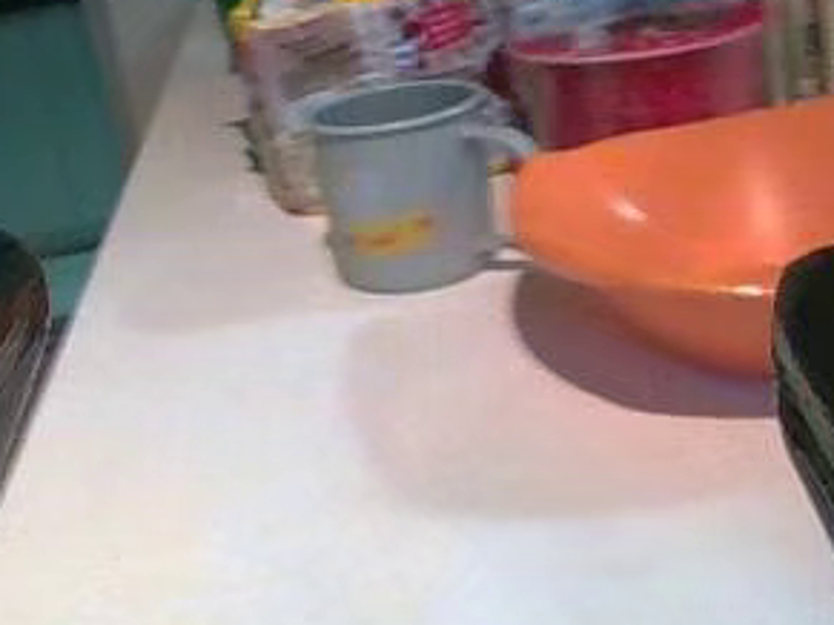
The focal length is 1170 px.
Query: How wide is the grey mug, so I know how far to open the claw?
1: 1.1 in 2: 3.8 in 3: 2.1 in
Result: 2
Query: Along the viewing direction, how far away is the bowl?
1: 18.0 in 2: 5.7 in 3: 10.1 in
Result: 1
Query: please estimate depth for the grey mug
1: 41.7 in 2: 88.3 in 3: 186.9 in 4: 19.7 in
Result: 4
